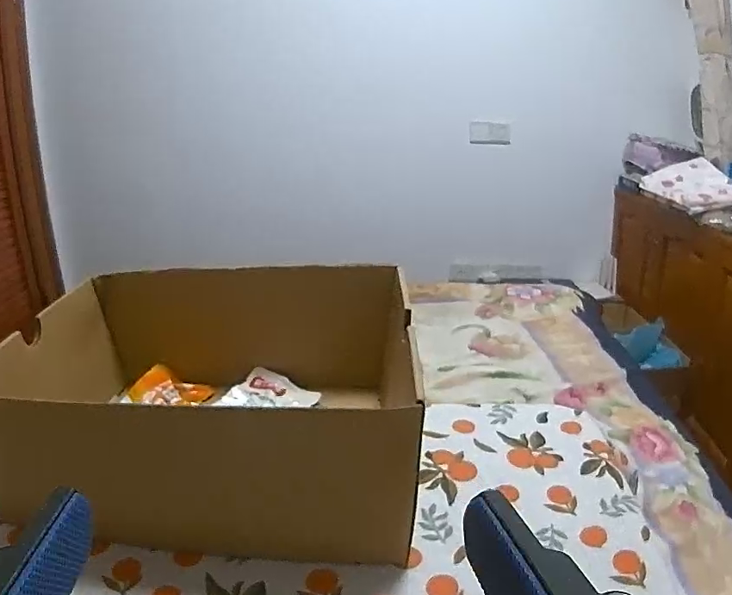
Question: Given the spot at pixel (73, 215) and the spot at pixel (565, 396), return the one closer to the camera.
Answer: The spot at pixel (565, 396).

Question: Determine the additional camera distance of the spot at pixel (344, 227) over the spot at pixel (131, 591). A rough figure will do.
Answer: 2.0 meters.

Question: the depth at the spot at pixel (545, 251)? A rough figure will do.
Answer: 2.3 meters.

Question: Please tell me the depth of the spot at pixel (484, 235) as seen from the camera. A rough figure will do.
Answer: 2.2 meters.

Question: Tell me the distance between the spot at pixel (131, 591) and the spot at pixel (377, 249). A rough figure will do.
Answer: 2.0 meters.

